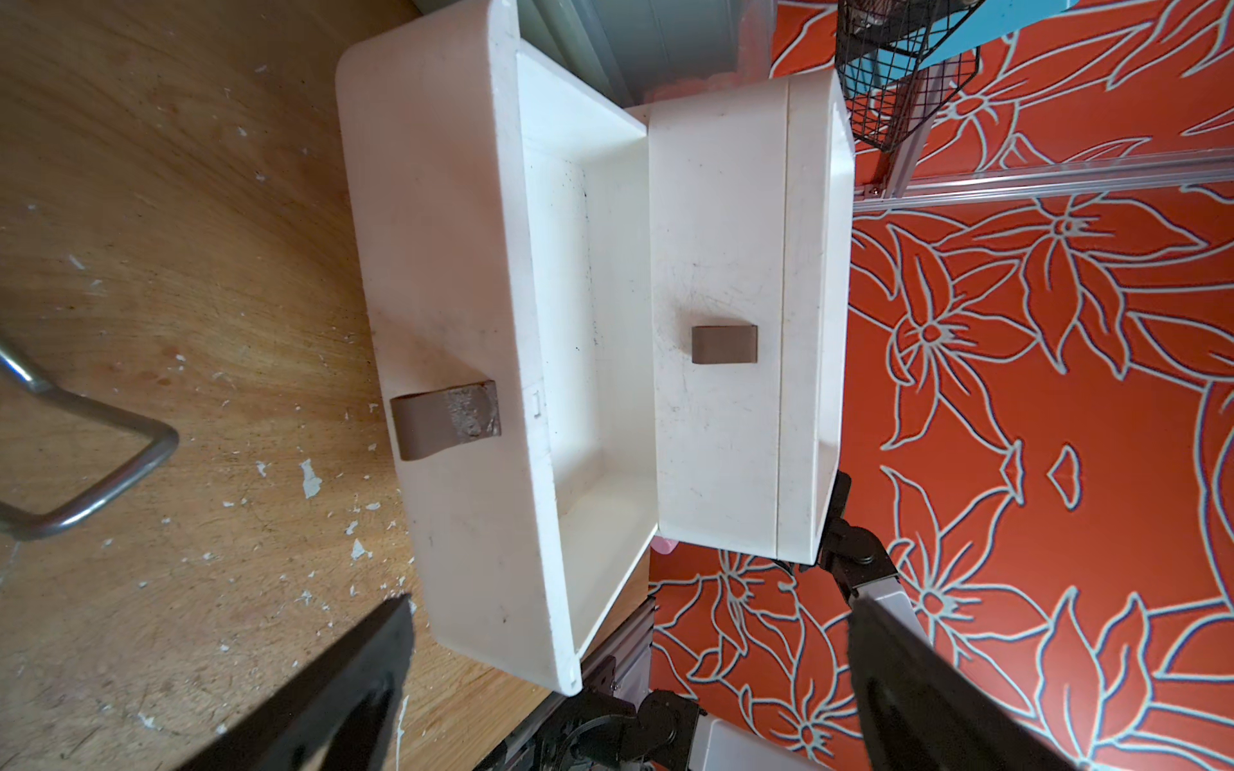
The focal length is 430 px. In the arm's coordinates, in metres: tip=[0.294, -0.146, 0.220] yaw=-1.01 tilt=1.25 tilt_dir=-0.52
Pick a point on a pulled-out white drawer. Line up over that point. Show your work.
Pulled-out white drawer: pixel (563, 229)
Going straight down, the gripper lands at: (133, 513)
Error right in the image ≈ 0.157 m
Error up in the image ≈ 0.136 m
Image right, in the arm's axes = (cos(yaw), sin(yaw)) = (cos(-1.01), sin(-1.01)) = (0.532, -0.847)
Image up, in the arm's axes = (-sin(yaw), cos(yaw)) = (0.847, 0.532)
Move = error right × image right + error up × image up = 0.157 × (0.532, -0.847) + 0.136 × (0.847, 0.532) = (0.199, -0.061) m
Goal = tip + move = (0.294, -0.146) + (0.199, -0.061) = (0.493, -0.207) m
Length of the move = √(0.199² + (-0.061)²) = 0.208 m
Lined up before the move (within 0.02 m)? 0.208 ≥ 0.02, so no
